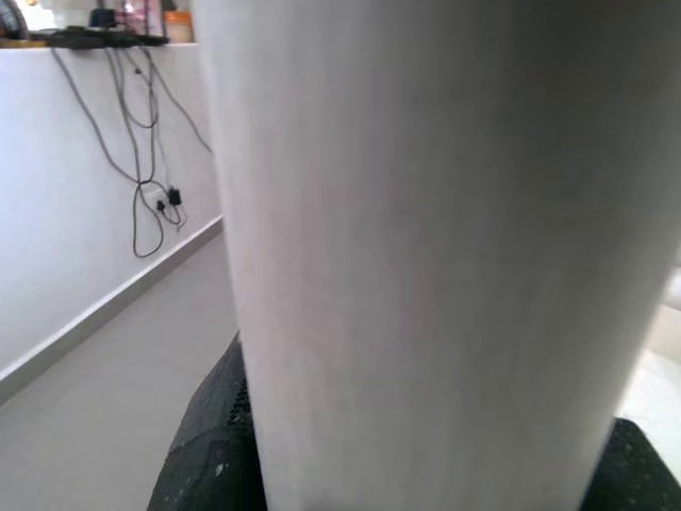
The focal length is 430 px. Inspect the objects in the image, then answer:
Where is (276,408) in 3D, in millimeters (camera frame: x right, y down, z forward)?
(-10, 22, 63)

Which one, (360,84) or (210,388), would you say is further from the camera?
(210,388)

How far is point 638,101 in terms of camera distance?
0.04 meters

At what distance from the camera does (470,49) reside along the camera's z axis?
4.0 cm

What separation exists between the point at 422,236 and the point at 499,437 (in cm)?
3.1

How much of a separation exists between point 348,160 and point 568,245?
25 mm

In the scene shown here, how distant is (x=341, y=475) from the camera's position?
6.1 cm

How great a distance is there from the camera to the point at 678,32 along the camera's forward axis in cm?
4.5

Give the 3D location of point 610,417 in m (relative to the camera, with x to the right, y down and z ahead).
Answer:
(0.040, 0.024, 0.063)

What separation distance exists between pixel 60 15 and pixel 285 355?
141.6cm

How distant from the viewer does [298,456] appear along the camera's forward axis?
0.06 meters

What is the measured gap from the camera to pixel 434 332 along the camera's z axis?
50mm

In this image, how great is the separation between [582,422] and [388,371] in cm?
3.0

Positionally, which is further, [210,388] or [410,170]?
[210,388]

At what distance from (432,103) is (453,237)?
14mm

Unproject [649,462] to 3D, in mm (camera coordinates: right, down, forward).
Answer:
(45, 30, 63)

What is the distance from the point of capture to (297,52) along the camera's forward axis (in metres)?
0.04

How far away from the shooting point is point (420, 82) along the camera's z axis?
0.135 ft

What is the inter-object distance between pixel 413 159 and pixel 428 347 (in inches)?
0.87

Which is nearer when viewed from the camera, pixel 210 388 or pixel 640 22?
pixel 640 22

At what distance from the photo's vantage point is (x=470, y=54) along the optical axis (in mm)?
40
